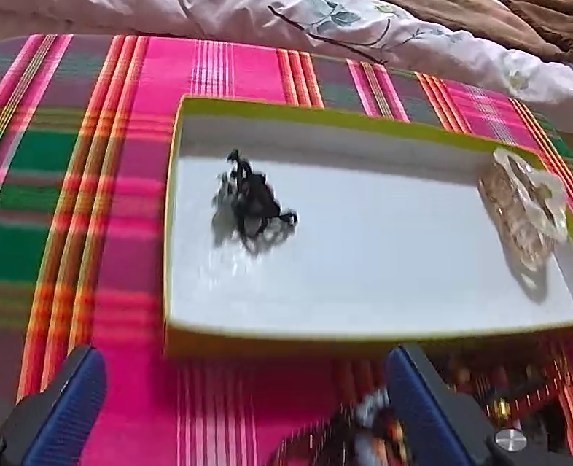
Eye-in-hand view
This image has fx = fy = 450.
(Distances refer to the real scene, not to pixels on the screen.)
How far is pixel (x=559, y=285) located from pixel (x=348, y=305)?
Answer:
174 mm
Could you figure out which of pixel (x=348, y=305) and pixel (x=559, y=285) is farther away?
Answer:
pixel (x=559, y=285)
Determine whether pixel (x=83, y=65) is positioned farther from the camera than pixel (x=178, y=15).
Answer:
no
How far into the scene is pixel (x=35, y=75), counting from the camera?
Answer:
282 mm
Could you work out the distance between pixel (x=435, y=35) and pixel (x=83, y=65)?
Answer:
563 mm
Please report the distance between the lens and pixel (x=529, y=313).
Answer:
254 mm
